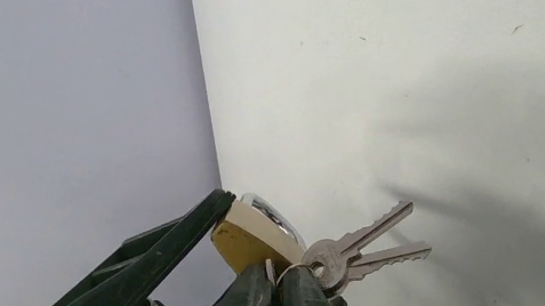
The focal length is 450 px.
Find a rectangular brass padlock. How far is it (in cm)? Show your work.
Pixel: (247, 238)
Edges: (235, 271), (274, 223)
Span in pixels = sqrt((274 - 235)**2 + (271 - 223)**2) = 62 px
True span ~ 2.2 cm
Distance from the camera = focal length * true span / span in pixels = 450 * 2.2 / 62 = 16.0 cm
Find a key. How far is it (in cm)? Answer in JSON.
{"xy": [338, 263], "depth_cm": 15.6}
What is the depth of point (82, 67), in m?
0.675
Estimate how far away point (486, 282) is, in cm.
20.1
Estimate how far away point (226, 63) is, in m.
0.540
